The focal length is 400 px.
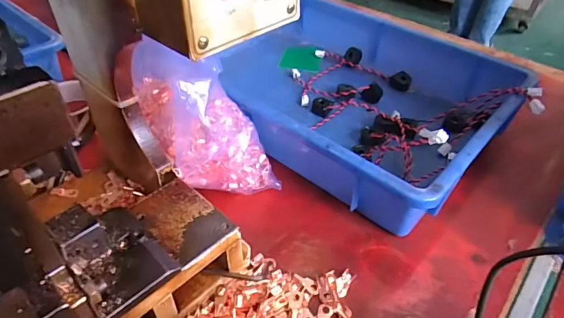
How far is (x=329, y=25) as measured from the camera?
63.6 cm

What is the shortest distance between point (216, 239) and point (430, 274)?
0.194 meters

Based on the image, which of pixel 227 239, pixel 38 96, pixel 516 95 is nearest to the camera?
pixel 38 96

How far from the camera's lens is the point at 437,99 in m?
0.548

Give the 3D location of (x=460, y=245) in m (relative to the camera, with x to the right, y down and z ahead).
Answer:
(0.170, 0.082, 0.380)

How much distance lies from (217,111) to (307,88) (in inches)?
8.14

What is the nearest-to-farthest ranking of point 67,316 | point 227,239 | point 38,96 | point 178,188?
point 38,96, point 67,316, point 227,239, point 178,188

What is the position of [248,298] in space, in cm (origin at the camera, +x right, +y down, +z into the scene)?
(-2.7, 11.3, 32.5)

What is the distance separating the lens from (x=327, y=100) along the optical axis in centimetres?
52.0

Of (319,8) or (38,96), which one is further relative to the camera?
(319,8)

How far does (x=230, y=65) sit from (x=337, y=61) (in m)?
0.162

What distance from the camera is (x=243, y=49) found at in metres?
0.639

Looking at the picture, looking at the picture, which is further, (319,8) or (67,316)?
(319,8)

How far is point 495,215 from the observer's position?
1.346 ft

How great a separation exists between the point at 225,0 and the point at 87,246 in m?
0.184

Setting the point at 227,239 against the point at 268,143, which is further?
the point at 268,143

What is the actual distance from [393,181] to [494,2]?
1907 mm

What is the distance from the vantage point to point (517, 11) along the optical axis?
2.218 metres

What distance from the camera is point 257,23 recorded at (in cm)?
26.9

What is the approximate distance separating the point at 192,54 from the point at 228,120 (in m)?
0.138

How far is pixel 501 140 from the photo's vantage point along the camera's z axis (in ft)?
1.577

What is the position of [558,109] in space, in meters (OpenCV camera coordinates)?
(0.380, -0.068, 0.548)

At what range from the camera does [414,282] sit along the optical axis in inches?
13.86
